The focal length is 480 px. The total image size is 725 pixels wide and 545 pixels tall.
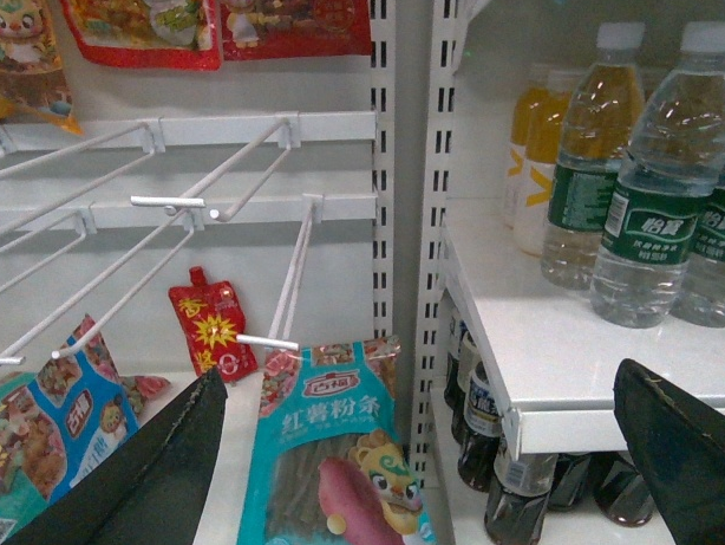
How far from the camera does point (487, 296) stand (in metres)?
0.437

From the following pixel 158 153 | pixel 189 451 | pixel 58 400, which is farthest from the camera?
pixel 158 153

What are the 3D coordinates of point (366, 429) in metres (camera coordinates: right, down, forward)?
(0.005, 0.180, 0.537)

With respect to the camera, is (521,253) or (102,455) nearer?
(102,455)

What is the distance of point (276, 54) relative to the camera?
0.480 m

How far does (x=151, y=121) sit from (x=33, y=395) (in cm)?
29.7

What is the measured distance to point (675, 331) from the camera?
38.1 centimetres

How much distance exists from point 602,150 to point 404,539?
38.5cm

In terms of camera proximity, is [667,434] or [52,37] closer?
[667,434]

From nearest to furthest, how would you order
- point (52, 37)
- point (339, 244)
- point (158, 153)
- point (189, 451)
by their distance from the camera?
1. point (189, 451)
2. point (52, 37)
3. point (158, 153)
4. point (339, 244)

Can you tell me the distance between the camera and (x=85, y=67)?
511 millimetres

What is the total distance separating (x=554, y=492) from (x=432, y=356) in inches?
10.04

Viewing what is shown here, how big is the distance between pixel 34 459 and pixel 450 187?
50.1cm

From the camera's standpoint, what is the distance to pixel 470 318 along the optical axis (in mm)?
445

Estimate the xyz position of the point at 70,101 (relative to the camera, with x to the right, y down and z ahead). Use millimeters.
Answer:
(-296, -174, 492)

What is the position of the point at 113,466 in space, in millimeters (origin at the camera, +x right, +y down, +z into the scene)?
(-37, 29, 71)

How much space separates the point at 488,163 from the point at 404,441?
0.475 metres

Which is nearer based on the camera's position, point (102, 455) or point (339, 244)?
point (102, 455)

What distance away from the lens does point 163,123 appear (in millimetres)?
521

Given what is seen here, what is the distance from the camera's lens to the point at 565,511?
54.6 cm

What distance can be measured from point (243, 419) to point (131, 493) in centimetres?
59.5

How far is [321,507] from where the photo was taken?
1.494ft

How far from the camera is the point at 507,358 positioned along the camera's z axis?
1.168ft
